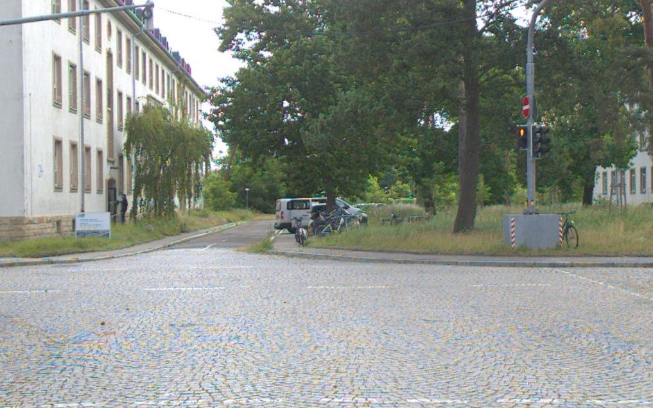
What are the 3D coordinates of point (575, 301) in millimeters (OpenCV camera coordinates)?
(3867, 1453, 16003)

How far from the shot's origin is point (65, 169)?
46389mm

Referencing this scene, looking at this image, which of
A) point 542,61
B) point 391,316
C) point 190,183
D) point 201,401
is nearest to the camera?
point 201,401

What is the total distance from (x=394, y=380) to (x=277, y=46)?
42654 mm

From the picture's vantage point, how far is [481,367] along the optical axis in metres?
9.62

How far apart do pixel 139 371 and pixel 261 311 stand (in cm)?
533

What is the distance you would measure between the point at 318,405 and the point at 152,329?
5719mm

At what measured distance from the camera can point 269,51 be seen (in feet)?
172

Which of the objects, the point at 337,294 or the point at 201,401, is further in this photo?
the point at 337,294

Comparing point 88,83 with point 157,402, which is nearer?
point 157,402

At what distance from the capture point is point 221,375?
9388 millimetres

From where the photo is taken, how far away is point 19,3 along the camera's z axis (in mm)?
39873

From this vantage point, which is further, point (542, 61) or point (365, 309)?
point (542, 61)

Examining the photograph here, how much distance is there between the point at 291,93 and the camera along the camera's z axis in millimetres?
46083

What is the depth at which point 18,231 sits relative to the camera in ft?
131

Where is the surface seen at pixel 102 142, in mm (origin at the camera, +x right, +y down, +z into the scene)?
(-11678, -3044, 54543)

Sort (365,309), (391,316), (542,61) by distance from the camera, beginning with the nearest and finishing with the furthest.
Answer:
(391,316)
(365,309)
(542,61)

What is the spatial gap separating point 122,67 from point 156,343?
50.3m

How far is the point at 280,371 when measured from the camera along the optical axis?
9563 millimetres

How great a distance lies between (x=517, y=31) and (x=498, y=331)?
21544mm

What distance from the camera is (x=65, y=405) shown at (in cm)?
823

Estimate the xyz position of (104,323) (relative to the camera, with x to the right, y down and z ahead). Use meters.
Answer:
(-2.98, 1.53, 14.05)

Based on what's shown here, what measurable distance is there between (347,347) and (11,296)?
9627 mm
